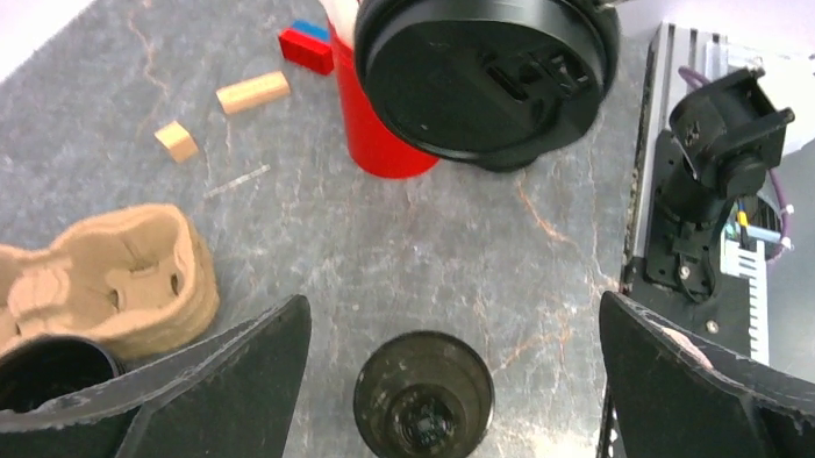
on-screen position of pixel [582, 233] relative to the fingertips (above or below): Above.
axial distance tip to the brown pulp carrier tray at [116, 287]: 14.6 centimetres.
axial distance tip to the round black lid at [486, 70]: 5.8 centimetres.
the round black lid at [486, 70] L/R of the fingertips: Right.
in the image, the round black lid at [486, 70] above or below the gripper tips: Above.
